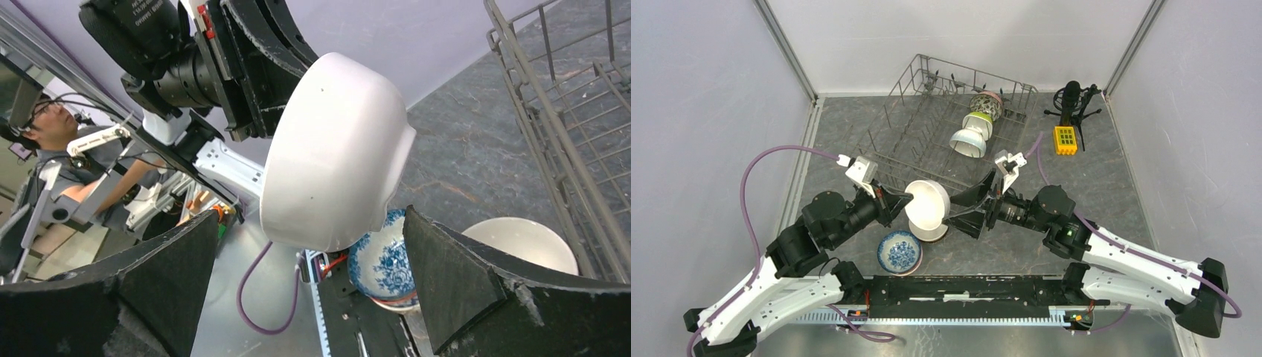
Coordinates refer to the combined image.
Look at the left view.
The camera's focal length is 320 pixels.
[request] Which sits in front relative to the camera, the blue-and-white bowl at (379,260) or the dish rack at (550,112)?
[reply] I'd say the dish rack.
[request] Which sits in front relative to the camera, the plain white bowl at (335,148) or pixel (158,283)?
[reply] I'd say pixel (158,283).
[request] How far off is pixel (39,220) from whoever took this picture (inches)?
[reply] About 19.0 in.
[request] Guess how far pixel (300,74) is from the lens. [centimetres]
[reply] 21.2 cm or so.
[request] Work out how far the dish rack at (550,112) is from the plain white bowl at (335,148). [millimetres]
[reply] About 155 mm, straight-line.
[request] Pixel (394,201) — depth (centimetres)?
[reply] Maybe 56.3 cm.
